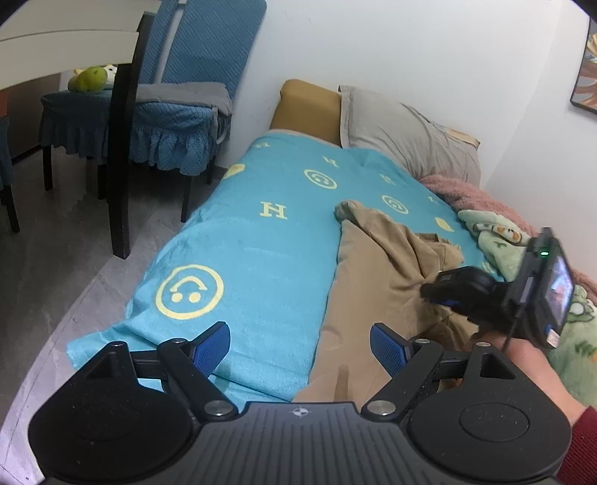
**depth from camera for point [499, 243]**
roughly 65.9 cm

**camera to point [267, 385] longer than camera to point [218, 120]?**
no

**i need the depth for point [277, 74]**
roughly 97.4 cm

